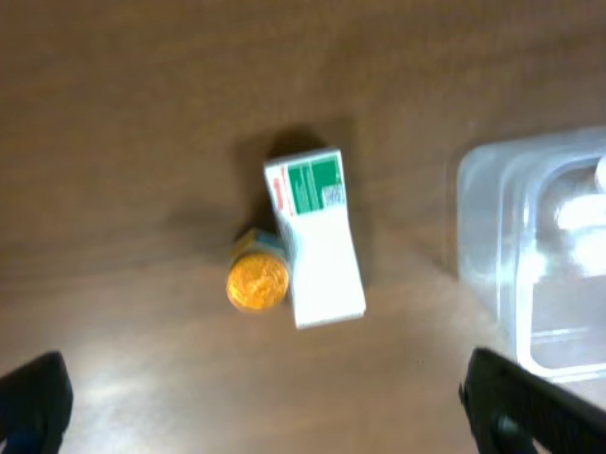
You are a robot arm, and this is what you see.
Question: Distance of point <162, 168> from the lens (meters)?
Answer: 0.290

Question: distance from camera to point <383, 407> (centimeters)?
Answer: 36.7

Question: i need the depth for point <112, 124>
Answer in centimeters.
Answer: 27.9

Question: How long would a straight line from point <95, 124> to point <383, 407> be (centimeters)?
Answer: 33.0

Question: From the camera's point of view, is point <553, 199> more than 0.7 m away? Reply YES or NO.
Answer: NO

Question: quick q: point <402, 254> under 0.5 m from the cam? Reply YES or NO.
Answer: YES

